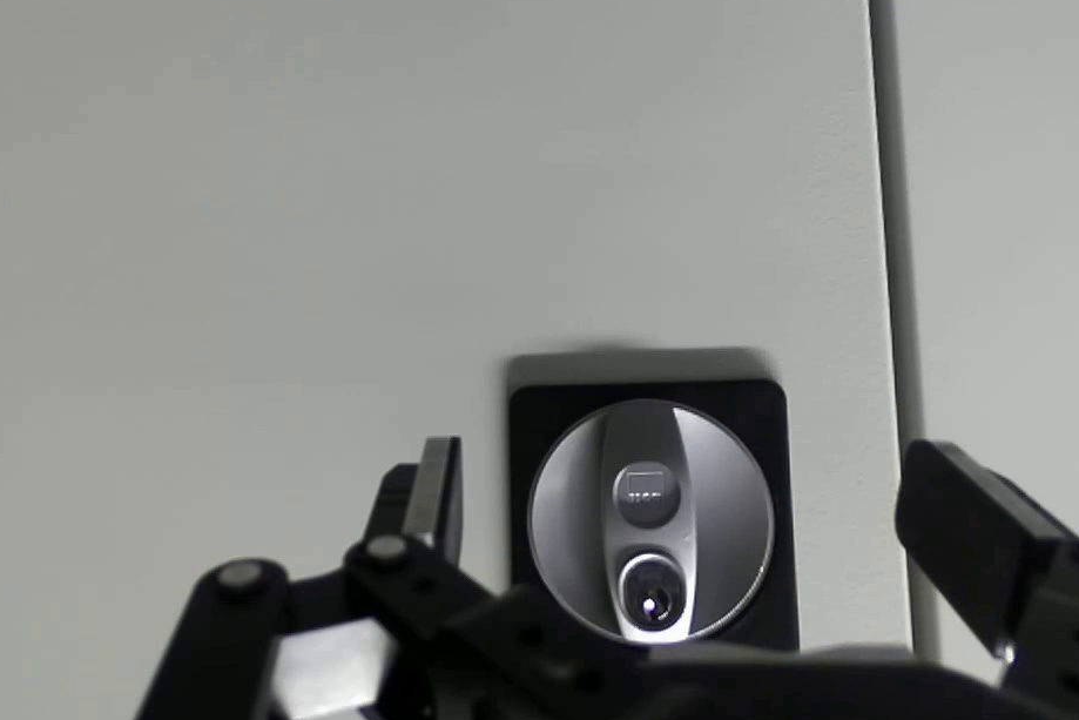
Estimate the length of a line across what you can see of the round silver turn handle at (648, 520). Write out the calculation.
Actual span: about 7.4 cm
Edge pixels: (540, 466), (762, 578)
Apparent span = sqrt((762 - 540)^2 + (578 - 466)^2) = 249 px
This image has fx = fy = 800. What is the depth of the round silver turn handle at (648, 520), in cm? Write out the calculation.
Depth = focal length * actual span / apparent span = 800 * 7.4 / 249 = 23.8 cm
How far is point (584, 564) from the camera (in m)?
0.245
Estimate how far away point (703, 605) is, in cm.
24.0
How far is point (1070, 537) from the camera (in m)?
0.117
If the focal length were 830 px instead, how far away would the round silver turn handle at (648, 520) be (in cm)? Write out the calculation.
Depth = focal length * actual span / apparent span = 830 * 7.4 / 249 = 24.7 cm
